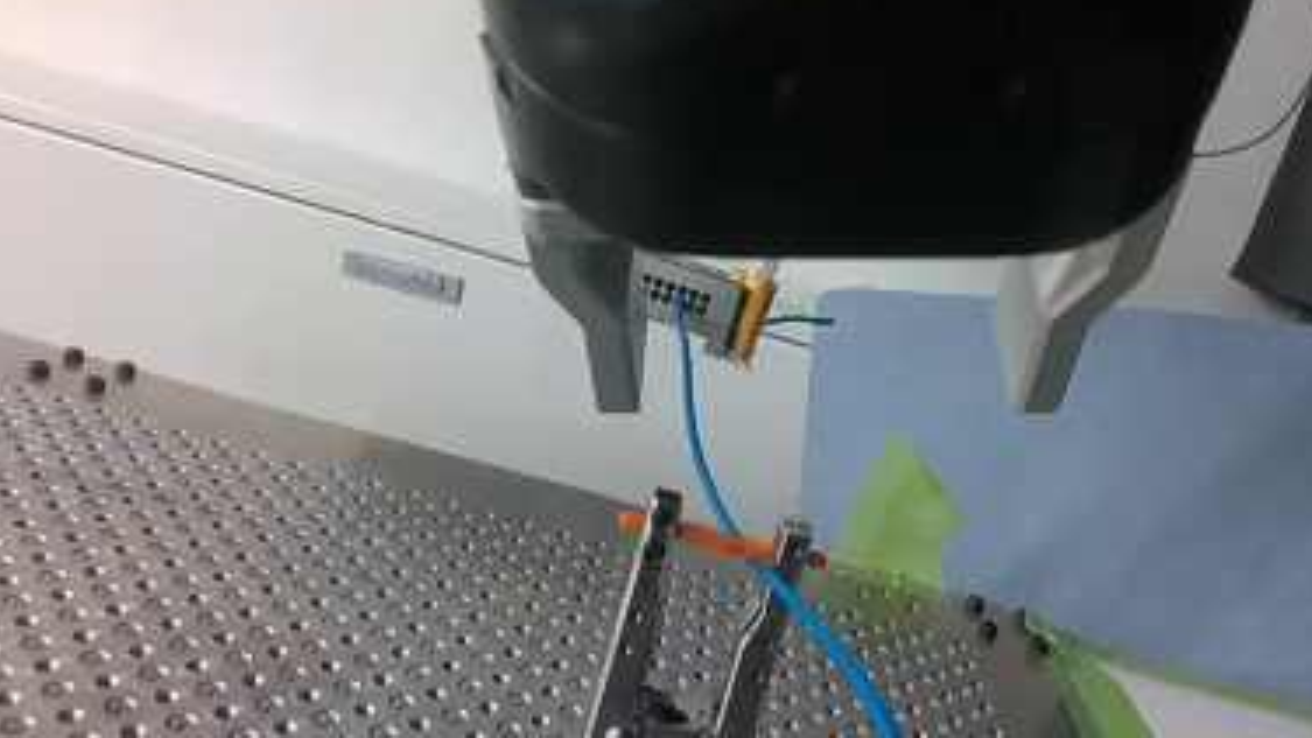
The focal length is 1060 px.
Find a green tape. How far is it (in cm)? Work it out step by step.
Position in the image: (904, 519)
Edges: (886, 581), (920, 459)
Apparent span = √((920 - 886)² + (581 - 459)²) = 127 px
Actual span ≈ 7.6 cm
Distance from the camera = focal length × actual span / apparent span = 1060 × 7.6 / 127 = 63.4 cm
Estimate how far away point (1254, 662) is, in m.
0.752
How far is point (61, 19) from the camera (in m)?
1.160
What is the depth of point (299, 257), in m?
1.038
